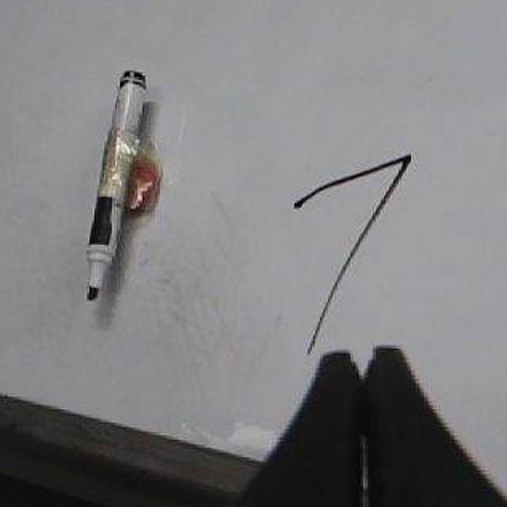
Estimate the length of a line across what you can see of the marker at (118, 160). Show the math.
Physical size ≈ 13.4 cm
Opposite edges: (88, 299), (137, 73)
Apparent size = √((137 - 88)² + (299 - 73)²) = 231 px
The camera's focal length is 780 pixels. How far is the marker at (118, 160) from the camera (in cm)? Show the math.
Distance from the camera = focal length × physical size / apparent size = 780 × 13.4 / 231 = 45.2 cm
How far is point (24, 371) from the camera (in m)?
0.45
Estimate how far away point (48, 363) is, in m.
0.44
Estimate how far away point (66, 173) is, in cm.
49.1
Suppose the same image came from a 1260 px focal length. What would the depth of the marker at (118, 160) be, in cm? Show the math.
Distance from the camera = focal length × physical size / apparent size = 1260 × 13.4 / 231 = 73.1 cm
